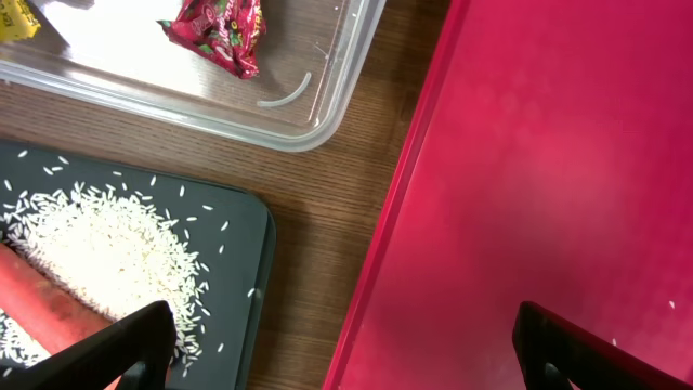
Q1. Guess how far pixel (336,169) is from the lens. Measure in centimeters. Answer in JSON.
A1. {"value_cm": 23.4}

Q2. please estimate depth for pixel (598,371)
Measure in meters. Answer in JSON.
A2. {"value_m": 0.065}

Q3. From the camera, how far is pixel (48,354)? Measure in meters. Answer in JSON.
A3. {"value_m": 0.225}

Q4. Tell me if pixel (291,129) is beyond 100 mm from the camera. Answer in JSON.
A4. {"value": true}

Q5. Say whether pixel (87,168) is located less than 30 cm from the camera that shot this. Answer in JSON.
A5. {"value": true}

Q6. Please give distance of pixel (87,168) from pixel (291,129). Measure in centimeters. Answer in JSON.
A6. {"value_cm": 12.8}

